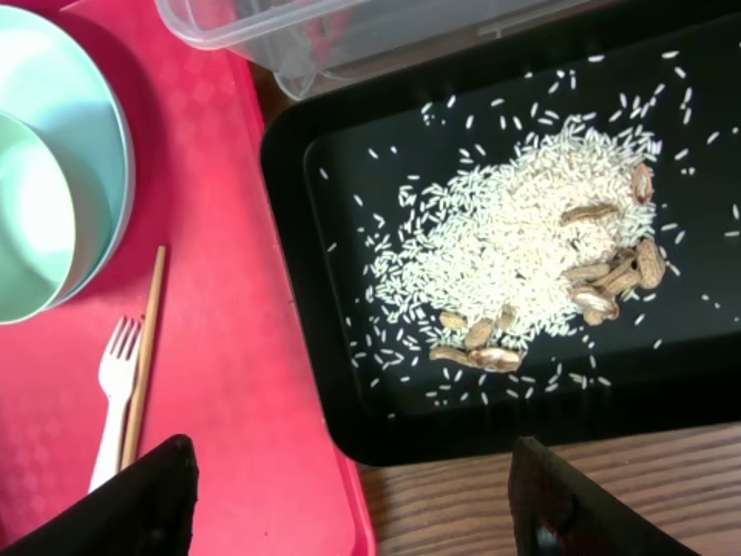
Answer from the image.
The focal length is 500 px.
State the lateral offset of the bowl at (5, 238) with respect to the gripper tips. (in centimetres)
Left: 22.7 cm

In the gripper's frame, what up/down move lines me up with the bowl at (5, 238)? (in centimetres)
Down: 4.0 cm

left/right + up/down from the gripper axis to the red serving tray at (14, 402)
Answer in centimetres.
Left: 23.8 cm, down: 15.3 cm

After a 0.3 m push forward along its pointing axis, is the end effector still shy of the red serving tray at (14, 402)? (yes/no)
No

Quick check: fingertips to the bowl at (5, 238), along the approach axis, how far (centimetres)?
23.1 cm

